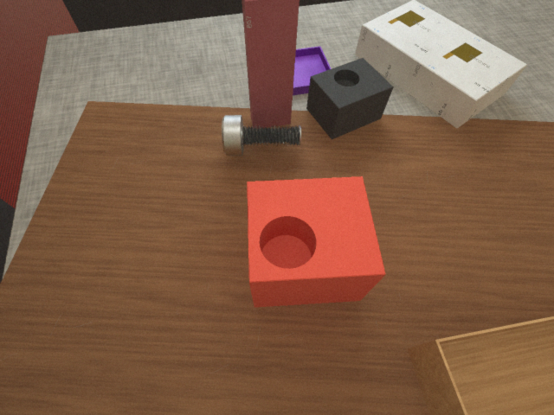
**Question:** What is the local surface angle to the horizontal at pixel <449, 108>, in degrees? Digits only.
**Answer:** 90

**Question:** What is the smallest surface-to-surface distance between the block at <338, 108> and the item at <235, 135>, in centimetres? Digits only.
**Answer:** 3.1

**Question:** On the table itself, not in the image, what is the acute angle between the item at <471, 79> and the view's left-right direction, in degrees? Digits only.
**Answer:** 52

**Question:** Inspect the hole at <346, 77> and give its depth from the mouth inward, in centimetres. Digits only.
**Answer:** 1.2

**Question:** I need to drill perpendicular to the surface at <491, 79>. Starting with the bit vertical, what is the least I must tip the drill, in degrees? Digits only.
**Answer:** 0

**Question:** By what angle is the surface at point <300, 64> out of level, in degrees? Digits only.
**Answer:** 0

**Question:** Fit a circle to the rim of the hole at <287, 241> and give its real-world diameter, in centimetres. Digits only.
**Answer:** 3.6

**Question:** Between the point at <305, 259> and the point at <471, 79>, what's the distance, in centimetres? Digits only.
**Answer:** 25.7

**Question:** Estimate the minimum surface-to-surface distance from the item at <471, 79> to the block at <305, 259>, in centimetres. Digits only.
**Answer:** 16.9

